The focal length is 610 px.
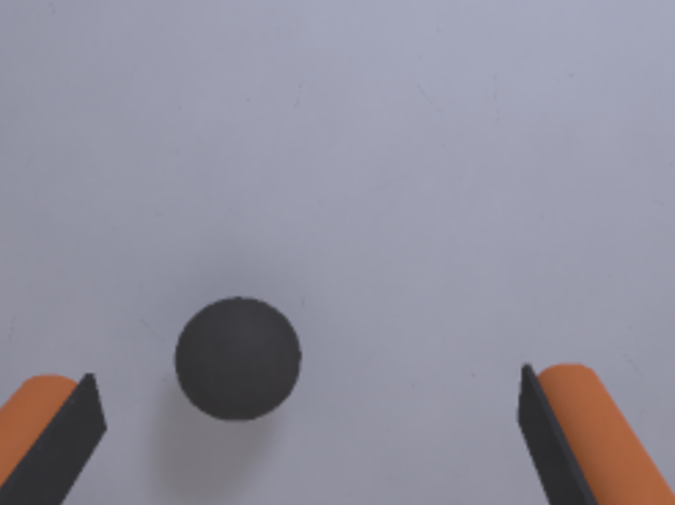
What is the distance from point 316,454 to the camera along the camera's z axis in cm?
36.7

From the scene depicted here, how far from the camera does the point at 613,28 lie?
374 mm

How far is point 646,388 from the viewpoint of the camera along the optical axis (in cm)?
37.8

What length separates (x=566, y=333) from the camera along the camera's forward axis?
375 millimetres

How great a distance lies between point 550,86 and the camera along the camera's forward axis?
37.2 centimetres

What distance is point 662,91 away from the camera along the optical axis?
37.6cm

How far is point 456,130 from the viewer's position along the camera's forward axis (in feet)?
1.212

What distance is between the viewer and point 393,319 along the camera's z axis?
369 millimetres
